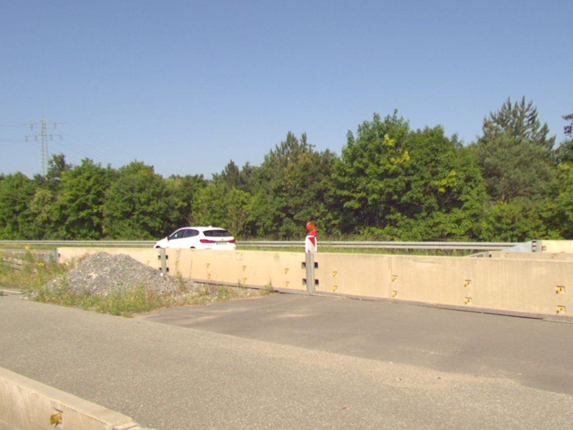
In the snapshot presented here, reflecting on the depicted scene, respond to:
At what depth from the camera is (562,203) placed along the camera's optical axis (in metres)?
29.9

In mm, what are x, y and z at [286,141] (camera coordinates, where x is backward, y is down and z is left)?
(-60677, -7826, -128)

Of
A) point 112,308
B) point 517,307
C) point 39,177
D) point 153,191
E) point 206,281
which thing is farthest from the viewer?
point 39,177

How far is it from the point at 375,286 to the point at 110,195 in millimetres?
43966

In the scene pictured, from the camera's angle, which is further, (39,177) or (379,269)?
(39,177)

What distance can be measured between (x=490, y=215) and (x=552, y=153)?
18.5 metres

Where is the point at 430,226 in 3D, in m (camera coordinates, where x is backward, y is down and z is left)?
(-30.64, 0.61, -8.10)

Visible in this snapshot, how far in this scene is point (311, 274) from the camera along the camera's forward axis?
11.5 meters

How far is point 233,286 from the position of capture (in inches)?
537

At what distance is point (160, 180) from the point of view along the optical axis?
49.5 meters

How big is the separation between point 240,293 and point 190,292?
5.12ft

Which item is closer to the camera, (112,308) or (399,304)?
(399,304)

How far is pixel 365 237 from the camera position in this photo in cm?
3377

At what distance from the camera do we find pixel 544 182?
32.0 meters

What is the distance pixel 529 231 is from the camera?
27.8m

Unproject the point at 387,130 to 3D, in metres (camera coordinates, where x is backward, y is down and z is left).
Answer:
(-33.45, -4.99, -6.19)

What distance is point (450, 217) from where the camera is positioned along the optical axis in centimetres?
3034

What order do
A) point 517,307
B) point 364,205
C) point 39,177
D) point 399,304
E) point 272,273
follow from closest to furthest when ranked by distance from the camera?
point 517,307, point 399,304, point 272,273, point 364,205, point 39,177

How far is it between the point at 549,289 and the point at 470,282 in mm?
1275

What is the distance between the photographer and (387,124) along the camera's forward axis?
33346 mm

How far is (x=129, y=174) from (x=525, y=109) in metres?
35.6

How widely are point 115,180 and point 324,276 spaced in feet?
154

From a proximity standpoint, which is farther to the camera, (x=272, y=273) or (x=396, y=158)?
(x=396, y=158)
